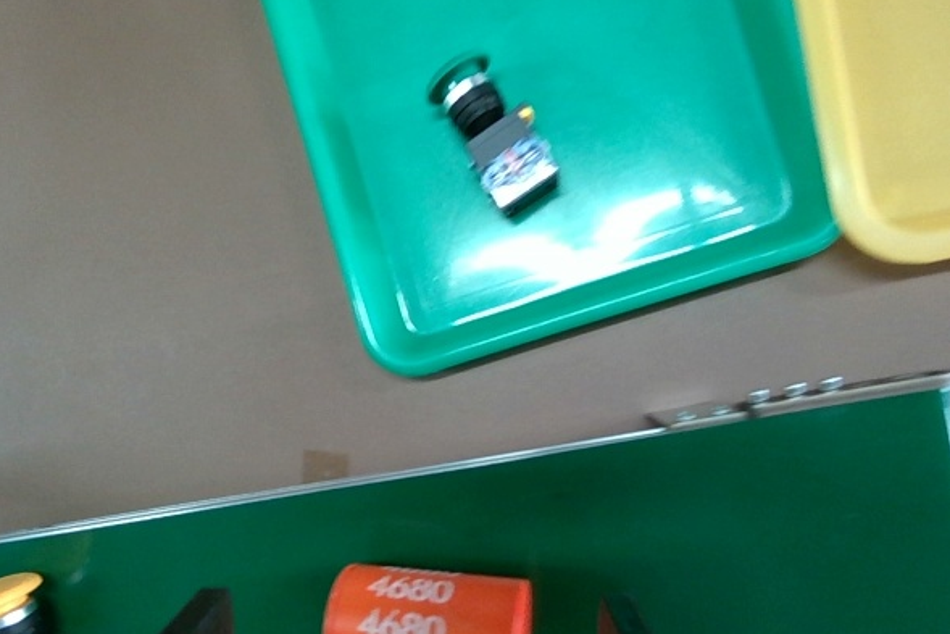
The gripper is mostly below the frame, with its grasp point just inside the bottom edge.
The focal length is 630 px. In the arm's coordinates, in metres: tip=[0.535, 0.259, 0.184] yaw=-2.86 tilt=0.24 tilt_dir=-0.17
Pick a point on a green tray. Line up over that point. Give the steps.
Green tray: pixel (668, 95)
Spot straight below the gripper: (492, 510)
Offset right in the picture: about 0.084 m
Offset up in the picture: about 0.206 m
Picture right, in the arm's axes = (cos(yaw), sin(yaw)) = (cos(-2.86), sin(-2.86)) = (-0.961, -0.278)
Picture up, in the arm's axes = (-sin(yaw), cos(yaw)) = (0.278, -0.961)
Move = offset right * picture right + offset up * picture up = 0.084 * (-0.961, -0.278) + 0.206 * (0.278, -0.961) = (-0.023, -0.221) m
New position = tip + move = (0.535, 0.259) + (-0.023, -0.221) = (0.512, 0.038) m
Distance to move = sqrt((-0.023)^2 + (-0.221)^2) = 0.222 m
Lined up before moving (within 0.02 m)? 0.222 >= 0.02, so no
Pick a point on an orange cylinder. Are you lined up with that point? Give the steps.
Orange cylinder: pixel (428, 628)
Spot straight below the gripper: (492, 510)
Offset right in the picture: about -0.020 m
Offset up in the picture: about -0.040 m
Picture right, in the arm's axes = (cos(yaw), sin(yaw)) = (cos(-2.86), sin(-2.86)) = (-0.961, -0.278)
Picture up, in the arm's axes = (-sin(yaw), cos(yaw)) = (0.278, -0.961)
Move = offset right * picture right + offset up * picture up = -0.020 * (-0.961, -0.278) + (-0.040) * (0.278, -0.961) = (0.008, 0.044) m
New position = tip + move = (0.535, 0.259) + (0.008, 0.044) = (0.543, 0.303) m
Distance to move = sqrt(0.008^2 + 0.044^2) = 0.045 m
Lined up (within 0.02 m)? 0.045 >= 0.02, so no
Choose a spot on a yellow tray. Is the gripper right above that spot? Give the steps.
Yellow tray: pixel (889, 55)
Spot straight below the gripper: (492, 510)
Offset right in the picture: about 0.187 m
Offset up in the picture: about 0.214 m
Picture right, in the arm's axes = (cos(yaw), sin(yaw)) = (cos(-2.86), sin(-2.86)) = (-0.961, -0.278)
Picture up, in the arm's axes = (-sin(yaw), cos(yaw)) = (0.278, -0.961)
Move = offset right * picture right + offset up * picture up = 0.187 * (-0.961, -0.278) + 0.214 * (0.278, -0.961) = (-0.120, -0.258) m
New position = tip + move = (0.535, 0.259) + (-0.120, -0.258) = (0.415, 0.001) m
Distance to move = sqrt((-0.120)^2 + (-0.258)^2) = 0.285 m
Lined up (within 0.02 m)? 0.285 >= 0.02, so no
